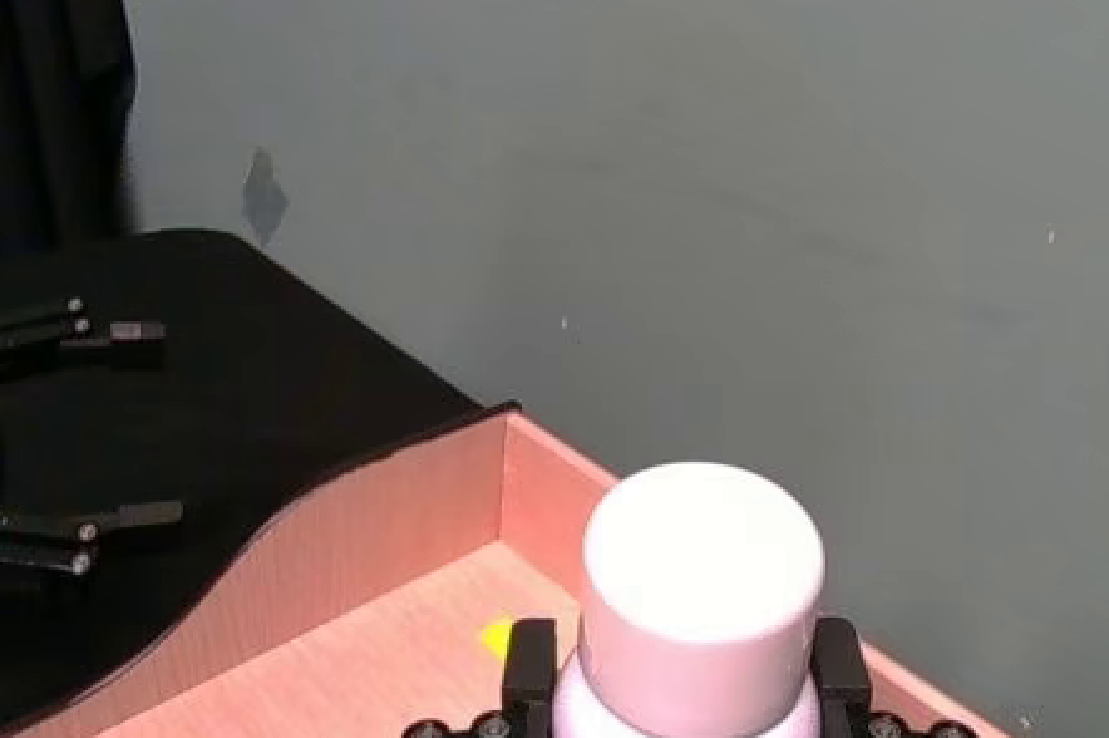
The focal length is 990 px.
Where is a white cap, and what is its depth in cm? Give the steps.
Position in the image: (706, 558)
Edges: (582, 597), (813, 609)
Span in pixels = sqrt((813 - 582)**2 + (609 - 597)**2) = 231 px
Actual span ~ 3.1 cm
Depth = focal length * actual span / span in pixels = 990 * 3.1 / 231 = 13.3 cm
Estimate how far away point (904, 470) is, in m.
0.414
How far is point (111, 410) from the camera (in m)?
0.557
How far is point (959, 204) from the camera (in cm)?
36.5
